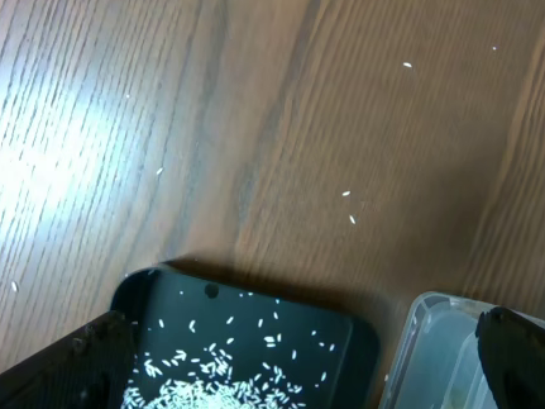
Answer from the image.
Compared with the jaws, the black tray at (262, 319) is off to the left.
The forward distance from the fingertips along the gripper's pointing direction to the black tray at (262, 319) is 0.170 metres.
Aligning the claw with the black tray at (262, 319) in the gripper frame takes 0.031 metres left and 0.160 metres down.
